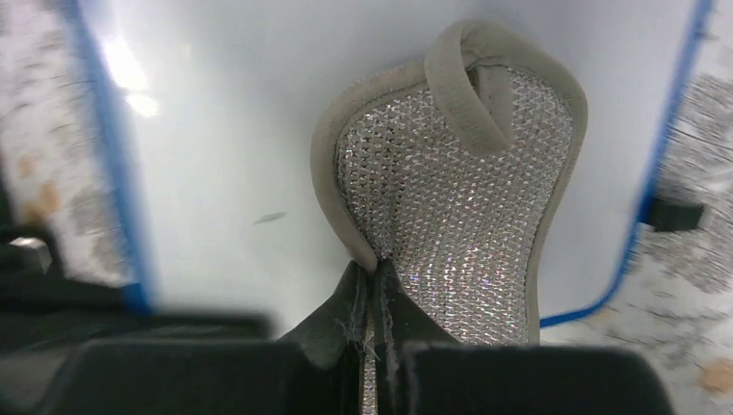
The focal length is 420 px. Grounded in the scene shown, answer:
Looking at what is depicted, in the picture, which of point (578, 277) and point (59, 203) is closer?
point (578, 277)

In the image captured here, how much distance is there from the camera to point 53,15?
34.4cm

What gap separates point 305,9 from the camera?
0.841ft

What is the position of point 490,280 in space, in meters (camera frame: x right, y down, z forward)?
(0.044, 0.026, 0.147)

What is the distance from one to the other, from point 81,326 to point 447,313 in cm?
11.4

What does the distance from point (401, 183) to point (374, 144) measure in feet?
0.05

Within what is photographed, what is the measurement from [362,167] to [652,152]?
0.531 feet

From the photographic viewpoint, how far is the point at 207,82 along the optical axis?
0.30m

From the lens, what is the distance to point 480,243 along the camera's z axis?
14.2cm

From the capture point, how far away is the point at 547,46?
0.688 ft

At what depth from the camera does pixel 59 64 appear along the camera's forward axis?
0.36m

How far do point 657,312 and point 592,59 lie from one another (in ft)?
0.45

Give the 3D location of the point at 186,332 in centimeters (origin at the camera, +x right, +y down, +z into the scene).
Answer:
(-5.8, 4.0, 13.2)

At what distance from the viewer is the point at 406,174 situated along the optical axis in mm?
129

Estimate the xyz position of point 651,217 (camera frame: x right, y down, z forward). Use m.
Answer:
(0.138, 0.005, 0.197)

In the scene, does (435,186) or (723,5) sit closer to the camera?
(435,186)

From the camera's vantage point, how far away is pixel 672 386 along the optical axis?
22.2cm

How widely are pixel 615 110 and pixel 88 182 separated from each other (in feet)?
1.36

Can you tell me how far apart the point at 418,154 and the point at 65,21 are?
0.36 m

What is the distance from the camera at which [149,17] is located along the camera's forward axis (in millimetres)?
305

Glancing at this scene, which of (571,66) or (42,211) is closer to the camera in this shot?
(571,66)

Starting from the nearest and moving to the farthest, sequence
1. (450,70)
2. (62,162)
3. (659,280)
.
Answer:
1. (450,70)
2. (659,280)
3. (62,162)

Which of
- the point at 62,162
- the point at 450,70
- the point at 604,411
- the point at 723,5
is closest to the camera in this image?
the point at 604,411
